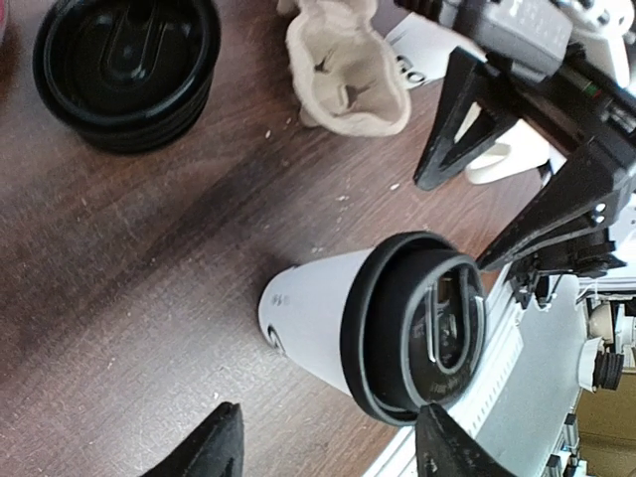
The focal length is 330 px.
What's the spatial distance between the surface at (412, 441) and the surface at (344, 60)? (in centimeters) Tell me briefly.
The distance is about 35.7 cm.
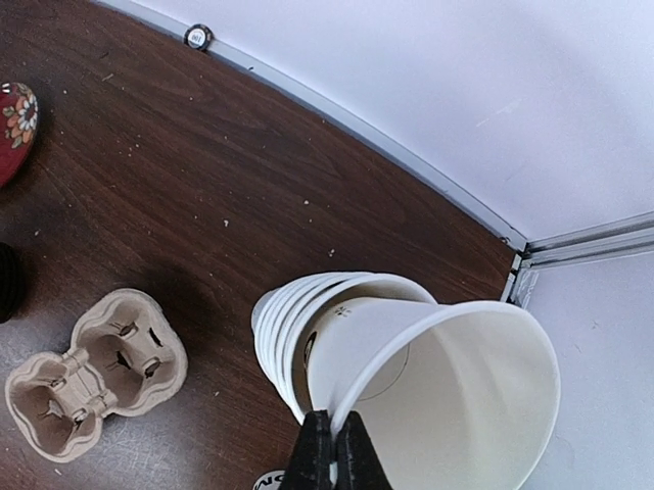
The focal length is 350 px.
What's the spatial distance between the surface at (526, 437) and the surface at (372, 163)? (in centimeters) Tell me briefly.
The distance is about 33.1 cm.
